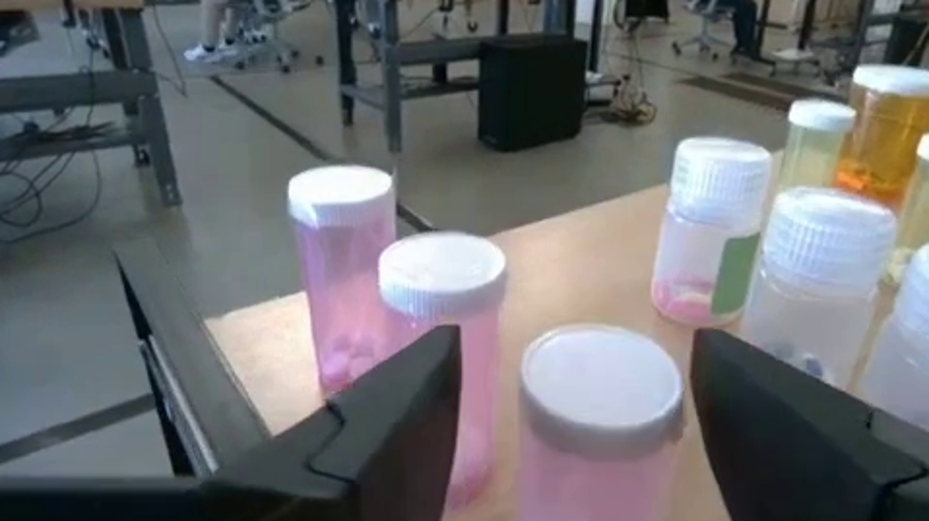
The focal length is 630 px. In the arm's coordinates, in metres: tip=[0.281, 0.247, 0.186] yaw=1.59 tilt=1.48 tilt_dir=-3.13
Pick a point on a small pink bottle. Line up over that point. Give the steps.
Small pink bottle: at (598, 372)
Spot straight below the gripper: (589, 358)
Gap right in the image ≈ 0.000 m
Gap up in the image ≈ -0.008 m
Image right, in the arm's axes = (cos(yaw), sin(yaw)) = (cos(1.59), sin(1.59)) = (-0.019, 1.000)
Image up, in the arm's axes = (-sin(yaw), cos(yaw)) = (-1.000, -0.019)
Move = gap right × image right + gap up × image up = 0.000 × (-0.019, 1.000) + (-0.008) × (-1.000, -0.019) = (0.008, 0.000) m
Goal = tip + move = (0.281, 0.247) + (0.008, 0.000) = (0.289, 0.247) m
Length of the move = √(0.008² + 0.000²) = 0.008 m
Lined up before moving (within 0.02 m)? 0.008 < 0.02, so yes
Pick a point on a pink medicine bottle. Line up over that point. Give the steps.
Pink medicine bottle: at (443, 266)
Spot straight below the gripper: (589, 358)
Gap right in the image ≈ -0.029 m
Gap up in the image ≈ 0.026 m
Image right, in the arm's axes = (cos(yaw), sin(yaw)) = (cos(1.59), sin(1.59)) = (-0.019, 1.000)
Image up, in the arm's axes = (-sin(yaw), cos(yaw)) = (-1.000, -0.019)
Move = gap right × image right + gap up × image up = -0.029 × (-0.019, 1.000) + 0.026 × (-1.000, -0.019) = (-0.025, -0.029) m
Goal = tip + move = (0.281, 0.247) + (-0.025, -0.029) = (0.256, 0.218) m
Length of the move = √((-0.025)² + (-0.029)²) = 0.038 m
Lined up before moving (within 0.02 m)? 0.038 ≥ 0.02, so no
